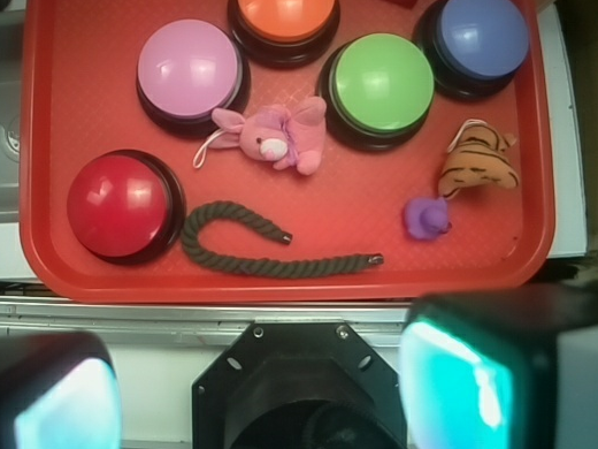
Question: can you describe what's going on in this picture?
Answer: a red tray holds several round domed buttons in different colours, along with a pink plush animal, a tiger-striped plush, a small purple figure and a dark twisted rope. below the tray there's a metal rail, and black gripper parts show at the bottom of the view, with a bright cyan glow on the sides.

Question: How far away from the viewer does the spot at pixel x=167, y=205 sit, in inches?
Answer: roughly 10.1 in

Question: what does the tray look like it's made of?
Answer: it looks like it's made of plastic.

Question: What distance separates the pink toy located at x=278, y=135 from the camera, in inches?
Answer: roughly 10.3 in

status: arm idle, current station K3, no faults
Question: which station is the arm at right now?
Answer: the arm is at station K3.

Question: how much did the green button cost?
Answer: can't tell from the photo

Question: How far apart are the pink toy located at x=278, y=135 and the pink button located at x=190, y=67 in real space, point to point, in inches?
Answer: roughly 3.0 in

